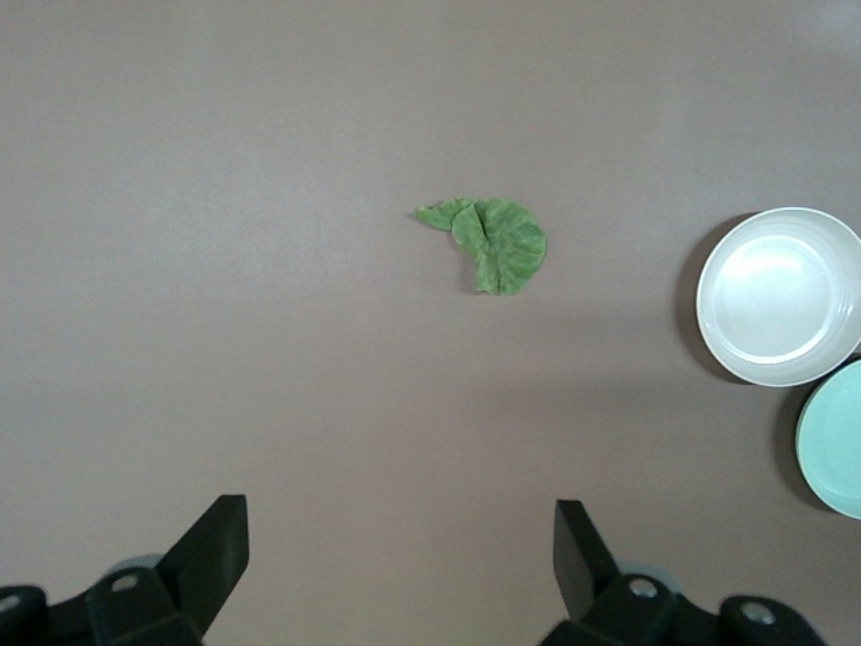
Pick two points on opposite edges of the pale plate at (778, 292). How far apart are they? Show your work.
True size ≈ 19.7 cm
Edge pixels: (778, 209), (778, 385)
Apparent size = 385 - 209 = 176 px
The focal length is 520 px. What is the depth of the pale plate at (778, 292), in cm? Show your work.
Distance = focal length * true size / apparent size = 520 * 19.7 / 176 = 58.2 cm
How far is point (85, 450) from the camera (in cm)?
61.6
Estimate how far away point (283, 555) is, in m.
0.63
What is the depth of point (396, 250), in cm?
58.9
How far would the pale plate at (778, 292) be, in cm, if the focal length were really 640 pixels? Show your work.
Distance = focal length * true size / apparent size = 640 * 19.7 / 176 = 71.6 cm
